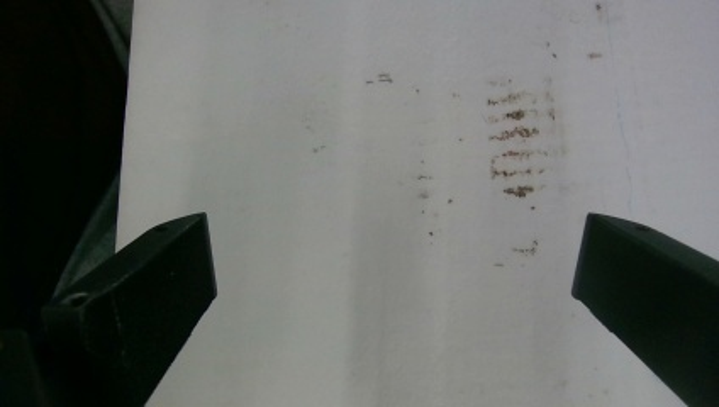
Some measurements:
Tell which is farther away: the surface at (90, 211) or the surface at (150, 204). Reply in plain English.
From the camera's viewpoint, the farther of the surface at (90, 211) and the surface at (150, 204) is the surface at (90, 211).
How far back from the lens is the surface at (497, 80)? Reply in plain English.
The estimated depth of the surface at (497, 80) from the camera is 21.9 cm.
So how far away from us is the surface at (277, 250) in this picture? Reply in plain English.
From the viewpoint of this photo, the surface at (277, 250) is 21.3 cm away.
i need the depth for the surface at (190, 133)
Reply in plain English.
The distance from the camera to the surface at (190, 133) is 22.4 cm.
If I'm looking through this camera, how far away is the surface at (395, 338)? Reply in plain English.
The surface at (395, 338) lies at roughly 20.4 cm from the camera.
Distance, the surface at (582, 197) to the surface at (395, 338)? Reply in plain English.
The distance of the surface at (582, 197) from the surface at (395, 338) is about 13.2 cm.
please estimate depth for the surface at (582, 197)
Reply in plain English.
The camera is separated from the surface at (582, 197) by 20.8 cm.
